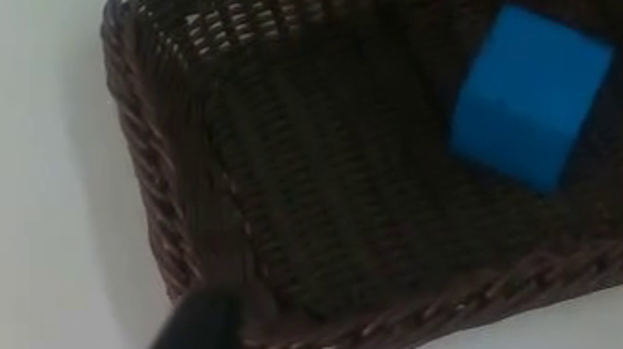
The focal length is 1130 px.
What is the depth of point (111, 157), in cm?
51.8
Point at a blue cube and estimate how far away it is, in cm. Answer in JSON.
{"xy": [527, 95], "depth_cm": 46.1}
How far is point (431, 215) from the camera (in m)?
0.486
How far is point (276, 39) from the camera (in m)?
0.529
